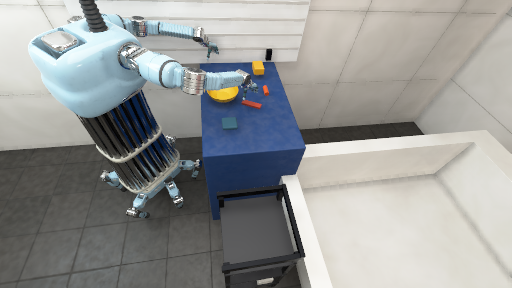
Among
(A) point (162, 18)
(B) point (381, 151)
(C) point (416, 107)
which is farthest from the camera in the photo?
(C) point (416, 107)

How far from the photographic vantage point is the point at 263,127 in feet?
4.374

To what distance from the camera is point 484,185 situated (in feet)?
5.394

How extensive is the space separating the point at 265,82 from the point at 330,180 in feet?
2.891

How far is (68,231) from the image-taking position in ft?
5.563

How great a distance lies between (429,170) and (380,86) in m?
0.853

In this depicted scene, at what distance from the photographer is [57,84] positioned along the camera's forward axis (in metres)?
0.940

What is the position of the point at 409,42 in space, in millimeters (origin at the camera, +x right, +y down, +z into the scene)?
(1236, -818, 1893)

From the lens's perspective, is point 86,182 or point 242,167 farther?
point 86,182

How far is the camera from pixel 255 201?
1.217 metres

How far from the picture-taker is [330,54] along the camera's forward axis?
185.7cm

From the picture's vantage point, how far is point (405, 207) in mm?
1794

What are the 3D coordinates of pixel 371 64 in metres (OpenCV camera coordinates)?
(0.984, -0.677, 2.002)

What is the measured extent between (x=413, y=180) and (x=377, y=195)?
39.3 cm

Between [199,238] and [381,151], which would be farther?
[199,238]

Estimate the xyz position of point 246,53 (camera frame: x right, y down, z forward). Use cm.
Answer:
(-6.8, -64.6, 167.6)

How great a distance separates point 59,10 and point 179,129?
115.4 centimetres

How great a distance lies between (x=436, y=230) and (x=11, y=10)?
300.9cm

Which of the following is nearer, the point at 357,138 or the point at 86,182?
the point at 86,182

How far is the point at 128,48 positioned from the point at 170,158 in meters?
0.893

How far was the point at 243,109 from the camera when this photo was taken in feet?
4.636

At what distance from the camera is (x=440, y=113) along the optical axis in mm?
2428

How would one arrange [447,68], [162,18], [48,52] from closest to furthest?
[48,52]
[162,18]
[447,68]
